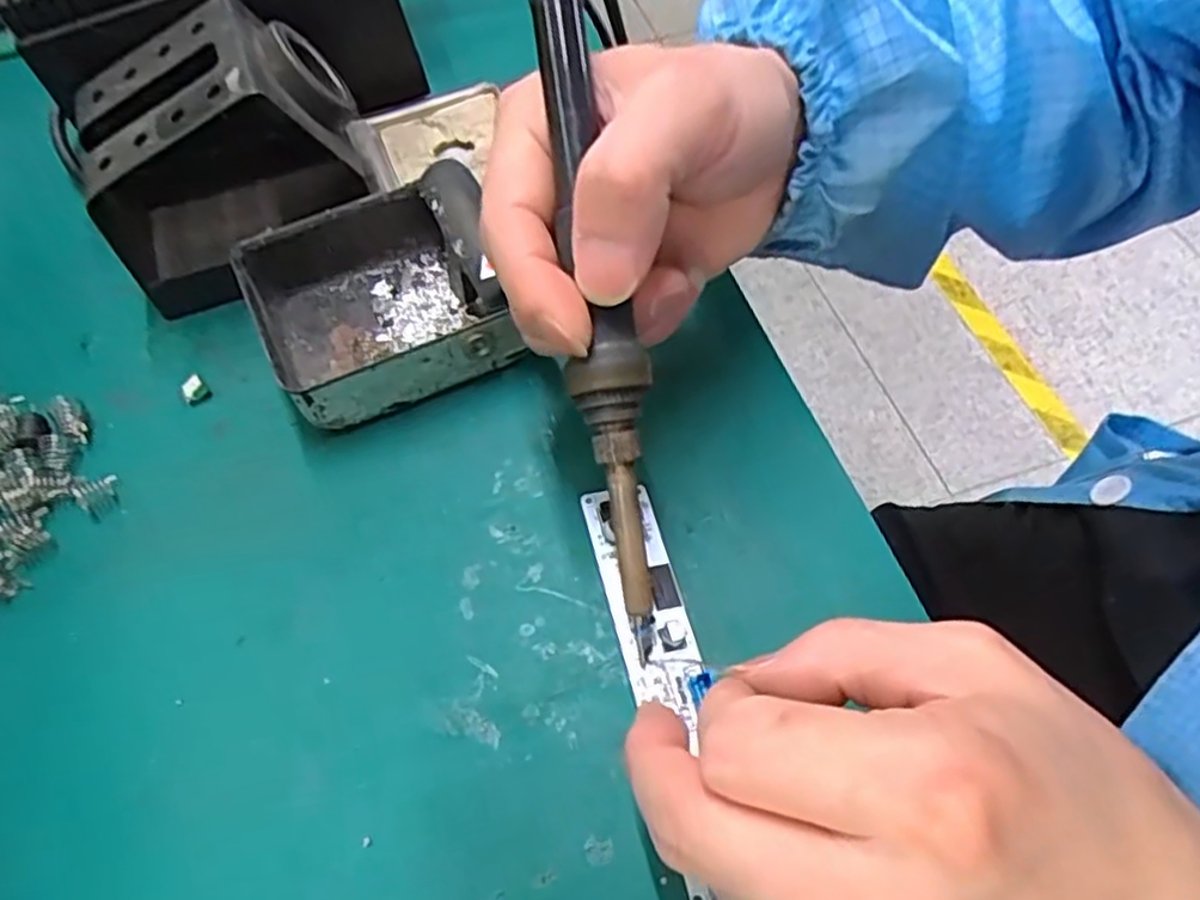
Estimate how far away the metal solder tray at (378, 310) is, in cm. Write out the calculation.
Opposite edges: (239, 288), (480, 188)
Actual size ~ 9.4 cm
Size in pixels = sqrt((480 - 239)**2 + (288 - 188)**2) = 261 px
Focal length ~ 790 px
Distance from the camera = focal length * actual size / size in pixels = 790 * 9.4 / 261 = 28.5 cm
